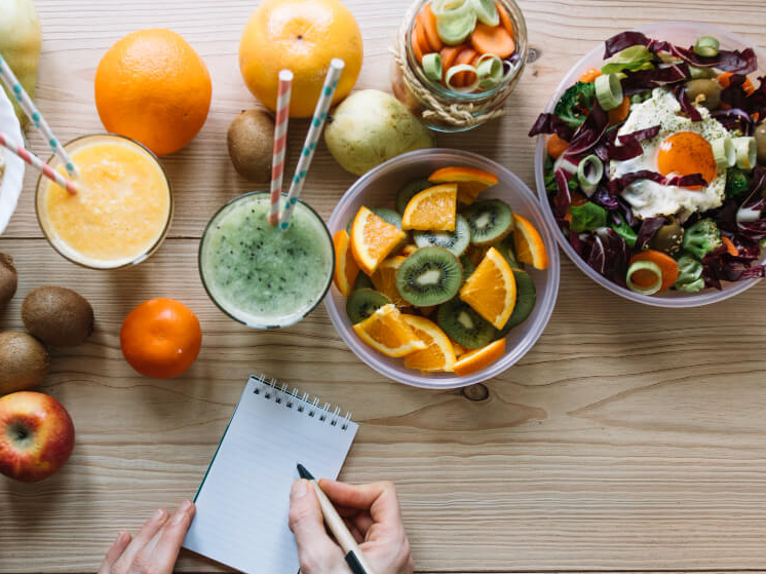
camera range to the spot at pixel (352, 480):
0.708 metres
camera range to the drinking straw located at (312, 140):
0.521 metres
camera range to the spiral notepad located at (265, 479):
0.700 metres
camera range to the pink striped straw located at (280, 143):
0.545 metres
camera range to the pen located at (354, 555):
0.633 metres
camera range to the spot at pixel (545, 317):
0.685 metres
